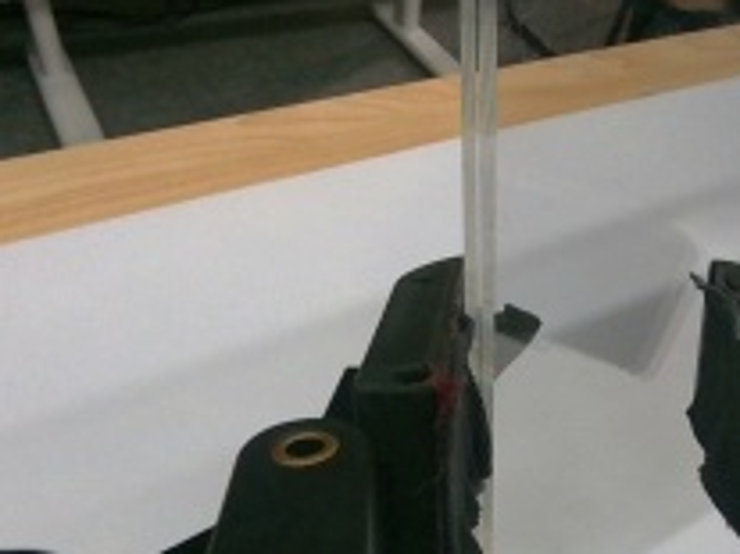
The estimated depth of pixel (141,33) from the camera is 187 centimeters.
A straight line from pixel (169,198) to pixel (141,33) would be 164 centimeters long.
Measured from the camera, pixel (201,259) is 31 centimeters away.
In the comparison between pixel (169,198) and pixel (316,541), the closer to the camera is pixel (316,541).
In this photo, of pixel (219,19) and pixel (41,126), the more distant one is pixel (219,19).
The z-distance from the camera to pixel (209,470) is 23 centimeters.
